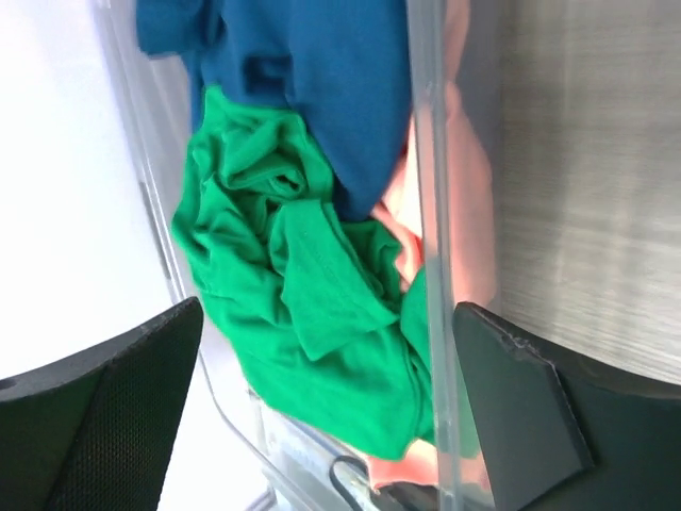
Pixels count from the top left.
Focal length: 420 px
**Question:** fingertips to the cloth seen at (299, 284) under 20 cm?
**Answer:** yes

